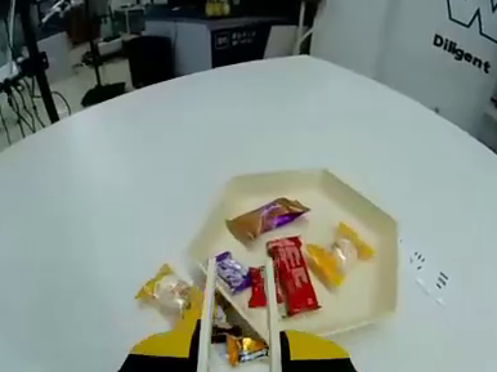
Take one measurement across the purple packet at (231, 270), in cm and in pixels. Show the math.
Physical size ≈ 4.0 cm
Edges: (220, 255), (245, 288)
Apparent size = √((245 − 220)² + (288 − 255)²) = 41 px
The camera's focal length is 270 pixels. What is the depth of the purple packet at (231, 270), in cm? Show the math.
Depth = focal length × physical size / apparent size = 270 × 4.0 / 41 = 26.3 cm
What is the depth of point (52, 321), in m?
0.214
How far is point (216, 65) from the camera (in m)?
1.978
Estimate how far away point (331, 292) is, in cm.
24.0
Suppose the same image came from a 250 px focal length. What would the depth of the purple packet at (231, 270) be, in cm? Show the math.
Depth = focal length × physical size / apparent size = 250 × 4.0 / 41 = 24.4 cm
